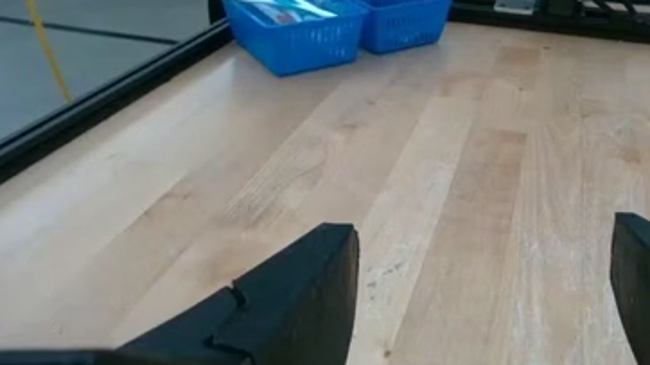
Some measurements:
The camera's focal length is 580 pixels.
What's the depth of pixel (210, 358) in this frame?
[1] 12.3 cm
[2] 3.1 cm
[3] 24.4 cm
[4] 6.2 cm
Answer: [4]
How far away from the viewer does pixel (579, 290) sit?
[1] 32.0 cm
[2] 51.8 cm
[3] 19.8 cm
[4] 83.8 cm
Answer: [1]
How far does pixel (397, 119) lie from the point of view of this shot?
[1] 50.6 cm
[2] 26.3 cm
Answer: [1]
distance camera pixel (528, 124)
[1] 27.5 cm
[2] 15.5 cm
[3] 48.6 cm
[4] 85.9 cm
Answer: [3]
